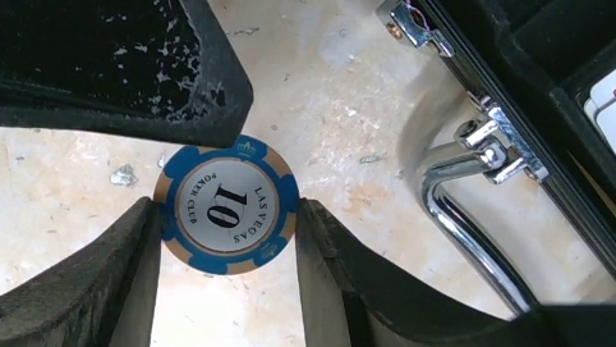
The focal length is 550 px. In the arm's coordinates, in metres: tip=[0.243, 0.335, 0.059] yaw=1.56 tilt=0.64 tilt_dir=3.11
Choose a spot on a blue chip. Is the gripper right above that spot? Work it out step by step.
Blue chip: pixel (225, 192)
Going straight down, the gripper lands at: (232, 207)
Error right in the picture ≈ -0.002 m
Error up in the picture ≈ 0.005 m
Picture right, in the arm's axes = (cos(yaw), sin(yaw)) = (cos(1.56), sin(1.56)) = (0.011, 1.000)
Picture up, in the arm's axes = (-sin(yaw), cos(yaw)) = (-1.000, 0.011)
Move = error right × picture right + error up × picture up = -0.002 × (0.011, 1.000) + 0.005 × (-1.000, 0.011) = (-0.005, -0.002) m
Target = tip + move = (0.243, 0.335) + (-0.005, -0.002) = (0.238, 0.333) m
Distance to move = √((-0.005)² + (-0.002)²) = 0.005 m
Lined up (within 0.02 m)? 0.005 < 0.02, so yes
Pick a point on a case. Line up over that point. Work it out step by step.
Case: pixel (534, 19)
Going straight down, the gripper lands at: (232, 207)
Error right in the picture ≈ 0.093 m
Error up in the picture ≈ 0.050 m
Picture right, in the arm's axes = (cos(yaw), sin(yaw)) = (cos(1.56), sin(1.56)) = (0.011, 1.000)
Picture up, in the arm's axes = (-sin(yaw), cos(yaw)) = (-1.000, 0.011)
Move = error right × picture right + error up × picture up = 0.093 × (0.011, 1.000) + 0.050 × (-1.000, 0.011) = (-0.049, 0.094) m
Target = tip + move = (0.243, 0.335) + (-0.049, 0.094) = (0.194, 0.429) m
Distance to move = √((-0.049)² + 0.094²) = 0.106 m
Lined up already (within 0.02 m)? 0.106 ≥ 0.02, so no
